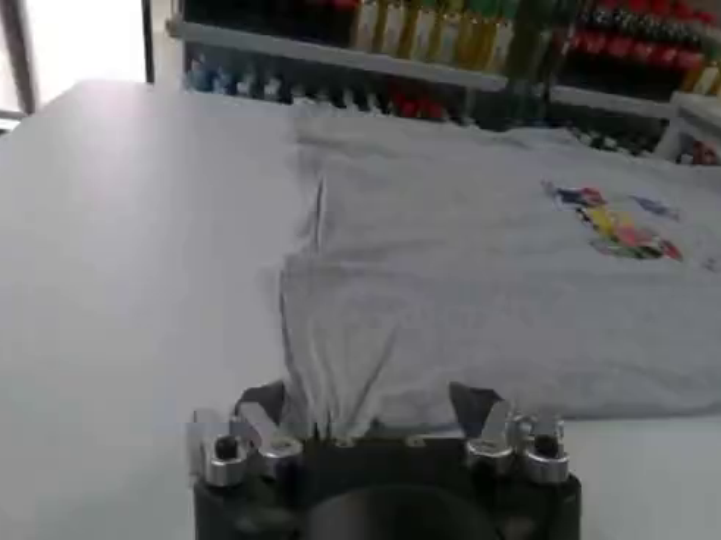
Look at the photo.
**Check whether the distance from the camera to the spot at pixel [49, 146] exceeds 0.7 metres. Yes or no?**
no

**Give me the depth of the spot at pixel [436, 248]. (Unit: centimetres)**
36.9 centimetres, roughly.

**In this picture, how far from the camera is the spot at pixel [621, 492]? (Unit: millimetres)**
It's 224 millimetres away.

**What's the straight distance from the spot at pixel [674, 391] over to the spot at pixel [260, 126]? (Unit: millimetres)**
My estimate is 429 millimetres.

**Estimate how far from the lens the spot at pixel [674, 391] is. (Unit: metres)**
Roughly 0.285 metres.

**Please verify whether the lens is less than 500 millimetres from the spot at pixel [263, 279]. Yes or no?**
yes

